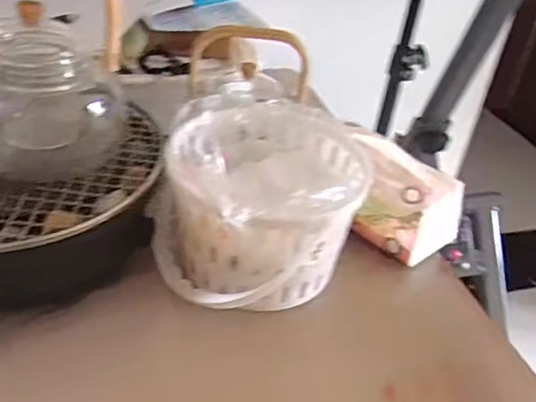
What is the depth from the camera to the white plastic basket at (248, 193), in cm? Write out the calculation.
Opposite edges: (156, 204), (362, 203)
Actual size across the view ≈ 18.9 cm
Size in the image = √((362 - 156)² + (204 - 203)²) = 206 px
Focal length ≈ 570 px
Depth = focal length × actual size / size in the image = 570 × 18.9 / 206 = 52.3 cm
